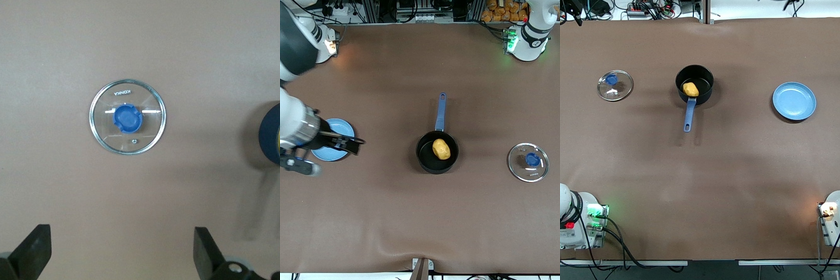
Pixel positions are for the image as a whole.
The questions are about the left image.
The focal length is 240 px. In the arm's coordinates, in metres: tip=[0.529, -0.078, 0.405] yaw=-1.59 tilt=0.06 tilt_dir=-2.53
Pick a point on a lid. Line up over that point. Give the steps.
Lid: at (128, 118)
Spot straight below the gripper: (126, 150)
Gap right in the image: about 0.005 m
Gap up in the image: about 0.077 m
Image right, in the arm's axes = (cos(yaw), sin(yaw)) = (cos(-1.59), sin(-1.59)) = (-0.019, -1.000)
Image up, in the arm's axes = (-sin(yaw), cos(yaw)) = (1.000, -0.019)
Move = gap right * image right + gap up * image up = 0.005 * (-0.019, -1.000) + 0.077 * (1.000, -0.019) = (0.077, -0.006) m
Goal = tip + move = (0.529, -0.078) + (0.077, -0.006) = (0.606, -0.084) m
Distance to move = sqrt(0.077^2 + (-0.006)^2) = 0.077 m
Lined up before moving (within 0.02 m)? 0.077 >= 0.02, so no
